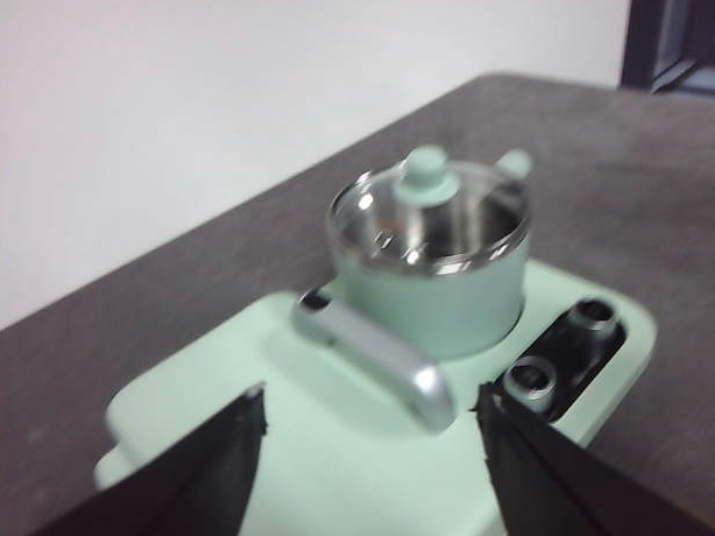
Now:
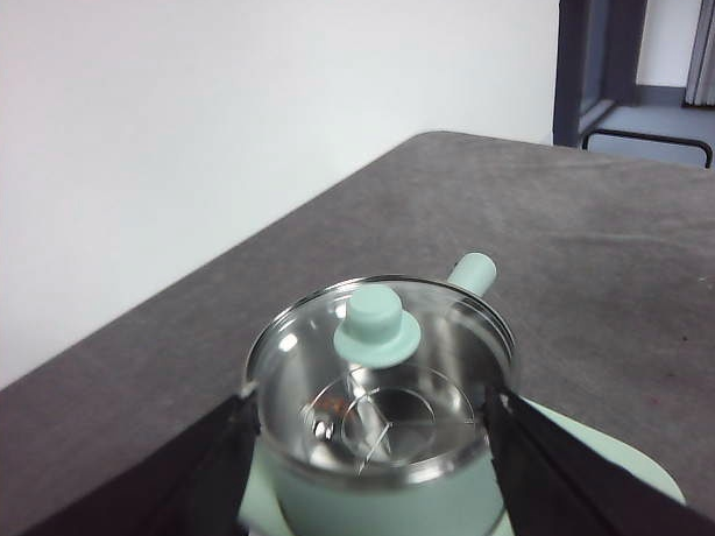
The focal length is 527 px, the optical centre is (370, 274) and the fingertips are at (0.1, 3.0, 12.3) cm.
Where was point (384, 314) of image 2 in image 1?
[432, 166]
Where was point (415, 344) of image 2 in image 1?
[452, 193]
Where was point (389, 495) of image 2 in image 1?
[423, 282]
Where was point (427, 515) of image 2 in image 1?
[450, 304]
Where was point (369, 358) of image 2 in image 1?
[418, 197]
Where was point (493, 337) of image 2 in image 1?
[514, 201]
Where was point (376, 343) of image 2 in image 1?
[425, 188]
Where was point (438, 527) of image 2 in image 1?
[458, 317]
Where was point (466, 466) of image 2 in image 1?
[479, 268]
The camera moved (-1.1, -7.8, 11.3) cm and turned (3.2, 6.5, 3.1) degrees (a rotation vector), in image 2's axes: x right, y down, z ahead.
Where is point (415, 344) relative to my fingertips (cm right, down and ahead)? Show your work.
Same point in image 1: (452, 193)
Lens distortion: small
Corrected for the turn = (452, 193) rotated by (-3.2, -6.5, -3.1) degrees = (388, 221)
Parallax in y = 221 - 344 = -123 px
Pixels from centre = 221 - 274 = -53 px
Depth = (focal length · move down - pixels from centre · move ahead) / parallax = (527 · (-7.8) - (-53) · 11.3) / (-123) = (-4110.6 - (-598.9)) / (-123) = -3511.7 / (-123) = 28.6 cm
Right of the camera = (x - centre x) · depth / focal length = (415 - 370) · 28.6 / 527 = 2.4 cm
Down from the camera = (y - centre y) · depth / focal length = (344 - 274) · 28.6 / 527 = 3.8 cm
Offset = (right, down, depth) - fingertips = (2.4, 3.8, 28.6) - (0.1, 3.0, 12.3) = (2.3, 0.8, 16.3) cm
Between the fingers? no
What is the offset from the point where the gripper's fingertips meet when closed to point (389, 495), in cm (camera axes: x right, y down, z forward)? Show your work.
Same point in image 1: (423, 282)
Lens distortion: small
Corrected for the turn = (423, 282) rotated by (-3.2, -6.5, -3.1) degrees = (364, 310)
Parallax in y = 310 - 495 = -185 px
Pixels from centre = 310 - 274 = 36 px
Depth = (focal length · move down - pixels from centre · move ahead) / parallax = (527 · (-7.8) - 36 · 11.3) / (-185) = (-4110.6 - 406.8) / (-185) = -4517.4 / (-185) = 24.4 cm
Right of the camera = (x - centre x) · depth / focal length = (389 - 370) · 24.4 / 527 = 0.9 cm
Down from the camera = (y - centre y) · depth / focal length = (495 - 274) · 24.4 / 527 = 10.2 cm
Offset = (right, down, depth) - fingertips = (0.9, 10.2, 24.4) - (0.1, 3.0, 12.3) = (0.8, 7.2, 12.1) cm
Between the fingers? no
